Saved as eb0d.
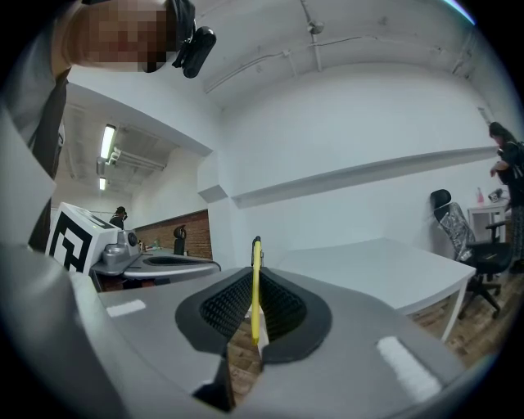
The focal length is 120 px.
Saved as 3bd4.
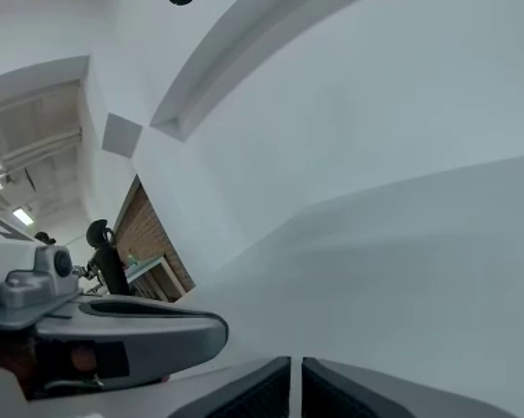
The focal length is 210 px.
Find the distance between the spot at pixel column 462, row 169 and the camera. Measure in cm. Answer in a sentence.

The camera is 40.5 cm from the spot at pixel column 462, row 169.

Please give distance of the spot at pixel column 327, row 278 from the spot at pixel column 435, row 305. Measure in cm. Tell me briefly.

14.5 cm

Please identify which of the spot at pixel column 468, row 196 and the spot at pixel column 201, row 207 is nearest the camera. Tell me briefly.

Going with the spot at pixel column 468, row 196.

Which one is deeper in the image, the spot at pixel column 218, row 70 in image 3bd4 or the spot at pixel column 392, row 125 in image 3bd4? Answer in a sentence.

The farther one is the spot at pixel column 218, row 70 in image 3bd4.

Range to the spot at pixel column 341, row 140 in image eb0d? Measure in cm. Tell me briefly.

Around 97.6 cm.

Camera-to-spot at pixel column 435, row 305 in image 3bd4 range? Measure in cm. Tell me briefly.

Roughly 12.4 cm.

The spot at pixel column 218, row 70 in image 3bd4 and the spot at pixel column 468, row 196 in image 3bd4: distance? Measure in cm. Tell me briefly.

About 95.5 cm.

